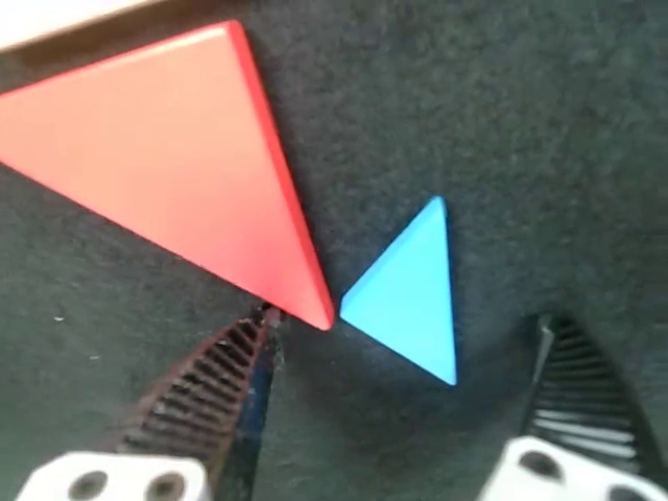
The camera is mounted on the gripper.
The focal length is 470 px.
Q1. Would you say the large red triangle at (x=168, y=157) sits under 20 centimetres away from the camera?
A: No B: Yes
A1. B

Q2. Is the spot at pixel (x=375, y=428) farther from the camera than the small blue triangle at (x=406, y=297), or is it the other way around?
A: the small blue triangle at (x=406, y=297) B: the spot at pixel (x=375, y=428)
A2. B

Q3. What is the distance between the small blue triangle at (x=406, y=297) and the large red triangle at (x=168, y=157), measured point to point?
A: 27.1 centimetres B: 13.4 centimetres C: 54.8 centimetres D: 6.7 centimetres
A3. D

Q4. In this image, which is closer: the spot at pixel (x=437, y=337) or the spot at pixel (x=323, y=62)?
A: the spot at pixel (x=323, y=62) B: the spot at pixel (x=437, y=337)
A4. A

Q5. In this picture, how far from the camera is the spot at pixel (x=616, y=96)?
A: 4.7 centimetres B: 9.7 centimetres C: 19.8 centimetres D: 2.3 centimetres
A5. B

